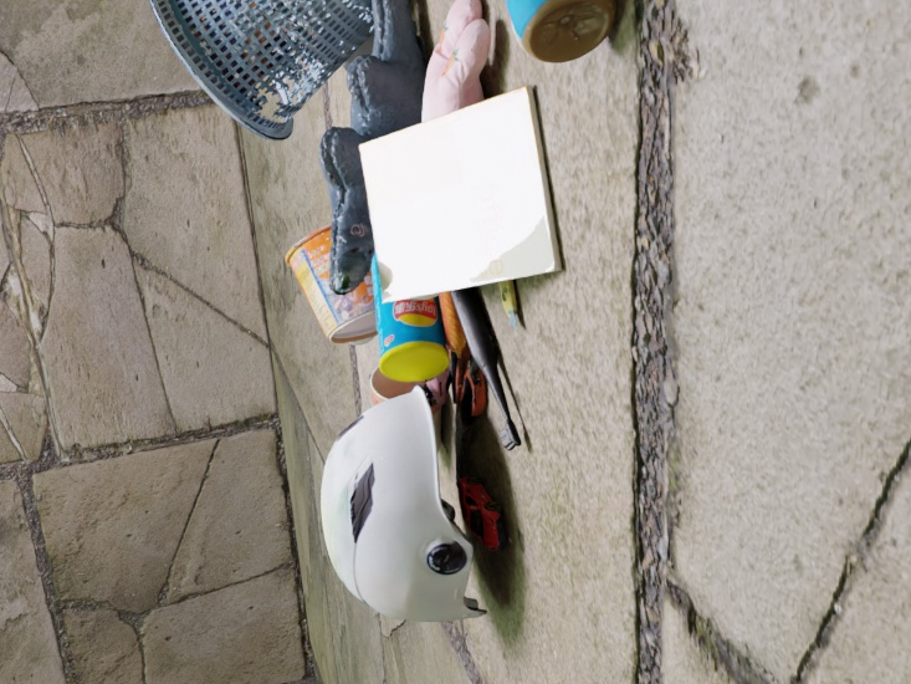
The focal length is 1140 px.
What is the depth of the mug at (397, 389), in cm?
135.2
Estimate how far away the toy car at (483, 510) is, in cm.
118.7
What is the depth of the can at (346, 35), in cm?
133.9
